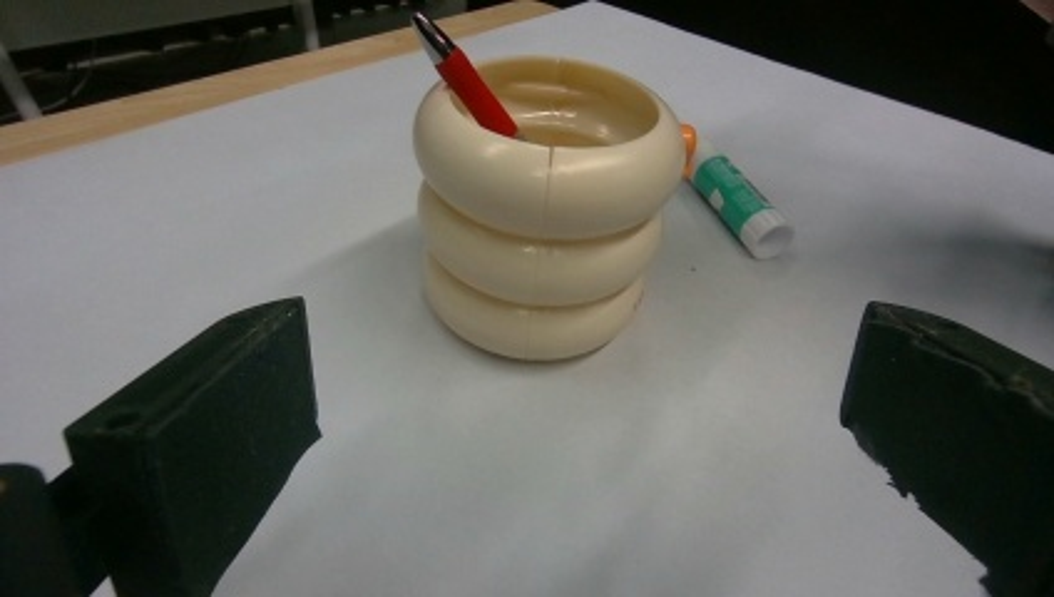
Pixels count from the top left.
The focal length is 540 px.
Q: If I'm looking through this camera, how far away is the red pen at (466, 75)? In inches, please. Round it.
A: 8 inches
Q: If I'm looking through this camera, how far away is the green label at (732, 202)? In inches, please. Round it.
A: 12 inches
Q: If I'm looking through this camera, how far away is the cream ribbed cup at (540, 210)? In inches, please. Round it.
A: 7 inches
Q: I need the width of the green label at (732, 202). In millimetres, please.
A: 22 millimetres
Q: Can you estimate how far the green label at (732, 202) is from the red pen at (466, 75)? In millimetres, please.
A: 185 millimetres
